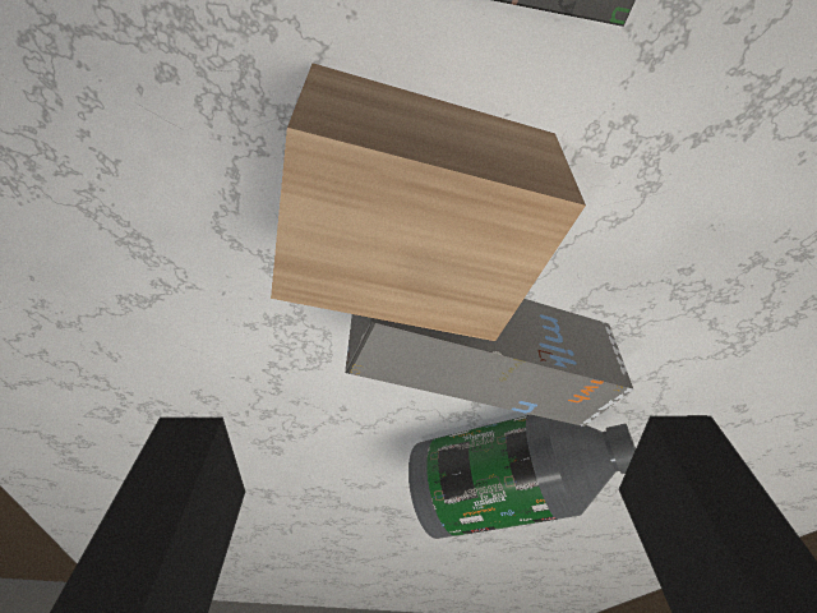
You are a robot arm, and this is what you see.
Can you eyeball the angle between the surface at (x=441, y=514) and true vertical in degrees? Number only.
54
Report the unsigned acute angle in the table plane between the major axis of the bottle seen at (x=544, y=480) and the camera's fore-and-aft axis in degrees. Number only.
61
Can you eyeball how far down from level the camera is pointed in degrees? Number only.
43
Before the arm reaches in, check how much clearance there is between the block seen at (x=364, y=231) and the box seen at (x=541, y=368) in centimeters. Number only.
0.7
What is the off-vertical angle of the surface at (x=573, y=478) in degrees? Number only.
35
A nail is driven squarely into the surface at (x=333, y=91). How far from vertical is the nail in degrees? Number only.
90
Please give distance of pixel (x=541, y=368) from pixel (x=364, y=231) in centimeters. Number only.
11.5
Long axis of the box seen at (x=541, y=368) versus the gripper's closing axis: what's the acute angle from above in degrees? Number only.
21
